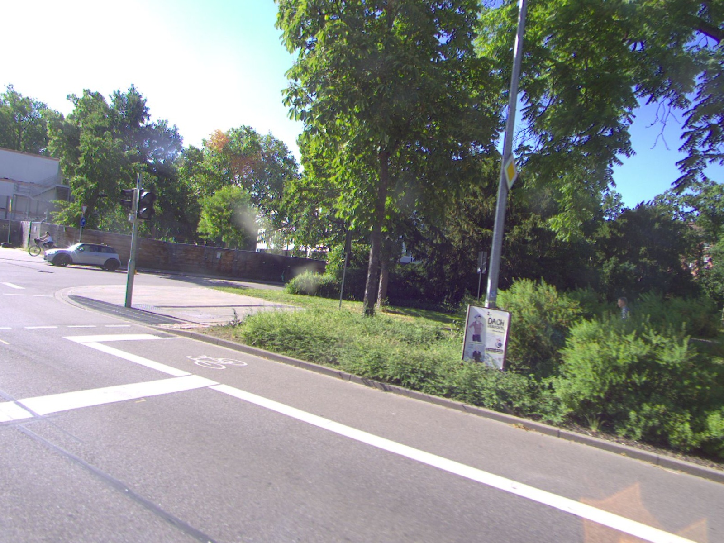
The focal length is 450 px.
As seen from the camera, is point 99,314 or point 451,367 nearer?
point 451,367

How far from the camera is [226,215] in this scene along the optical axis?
35790 millimetres

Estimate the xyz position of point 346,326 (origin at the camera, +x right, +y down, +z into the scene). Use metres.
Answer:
(-0.32, 1.10, 9.32)

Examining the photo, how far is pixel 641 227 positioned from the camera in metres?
36.4

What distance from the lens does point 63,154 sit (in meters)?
68.0

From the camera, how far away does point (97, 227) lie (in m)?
33.2

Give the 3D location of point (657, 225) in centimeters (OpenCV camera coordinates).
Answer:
(2252, -339, 3424)

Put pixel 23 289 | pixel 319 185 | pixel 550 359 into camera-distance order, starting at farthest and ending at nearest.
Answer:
pixel 319 185, pixel 23 289, pixel 550 359

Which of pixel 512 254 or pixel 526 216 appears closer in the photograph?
pixel 512 254

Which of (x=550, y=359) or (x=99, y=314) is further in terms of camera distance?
(x=99, y=314)

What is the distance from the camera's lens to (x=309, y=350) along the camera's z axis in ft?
25.5

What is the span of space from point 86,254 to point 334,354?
2337 cm

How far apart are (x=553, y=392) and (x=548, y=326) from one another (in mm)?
2080

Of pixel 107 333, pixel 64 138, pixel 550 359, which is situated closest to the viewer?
pixel 550 359

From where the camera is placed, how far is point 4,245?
3426 cm

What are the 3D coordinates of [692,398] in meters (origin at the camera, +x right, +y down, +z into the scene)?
(4.33, 1.61, 5.84)

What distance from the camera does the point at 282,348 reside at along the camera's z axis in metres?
8.01

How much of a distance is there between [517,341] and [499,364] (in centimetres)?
78

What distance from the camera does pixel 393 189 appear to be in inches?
375

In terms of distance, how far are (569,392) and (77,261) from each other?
26784 millimetres

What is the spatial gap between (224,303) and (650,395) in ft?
44.6

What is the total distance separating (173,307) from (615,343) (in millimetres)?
11634

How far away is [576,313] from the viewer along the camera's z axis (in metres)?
7.87
